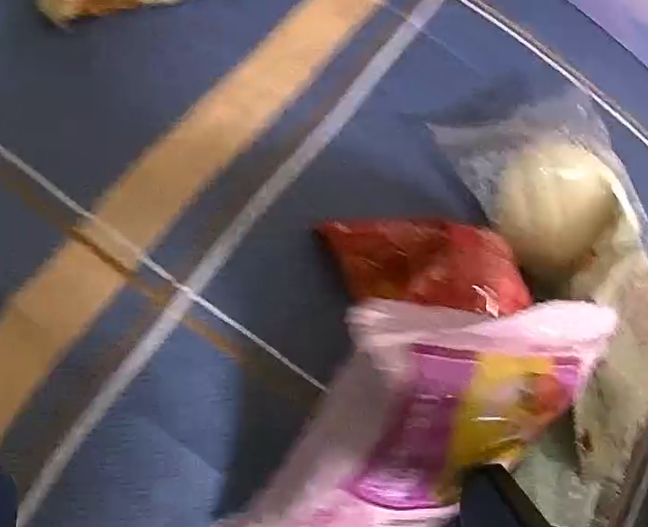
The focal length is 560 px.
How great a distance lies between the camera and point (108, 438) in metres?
0.159

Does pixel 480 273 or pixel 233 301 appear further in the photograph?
pixel 233 301

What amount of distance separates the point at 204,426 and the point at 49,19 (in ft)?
0.620

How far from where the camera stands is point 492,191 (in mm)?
208

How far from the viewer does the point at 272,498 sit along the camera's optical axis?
0.136m

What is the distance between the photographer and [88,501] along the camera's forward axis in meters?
0.150

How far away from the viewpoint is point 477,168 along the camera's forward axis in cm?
20.9

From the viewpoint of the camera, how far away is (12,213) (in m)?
0.177

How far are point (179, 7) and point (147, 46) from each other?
0.093ft

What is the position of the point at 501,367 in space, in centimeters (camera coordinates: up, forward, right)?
(-1.9, 10.1, 3.4)

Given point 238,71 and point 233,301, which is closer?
point 233,301

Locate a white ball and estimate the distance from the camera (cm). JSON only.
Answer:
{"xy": [548, 198], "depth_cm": 20.1}

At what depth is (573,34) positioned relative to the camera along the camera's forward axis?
30.1 cm

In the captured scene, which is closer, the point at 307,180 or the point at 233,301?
the point at 233,301

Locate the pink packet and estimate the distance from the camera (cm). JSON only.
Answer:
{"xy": [420, 426], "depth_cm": 10.2}

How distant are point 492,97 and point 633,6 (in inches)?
5.93

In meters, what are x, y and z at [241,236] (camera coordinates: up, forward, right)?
(0.010, 0.196, -0.029)

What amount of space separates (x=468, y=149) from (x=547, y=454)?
0.115 metres

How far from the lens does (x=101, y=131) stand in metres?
0.198
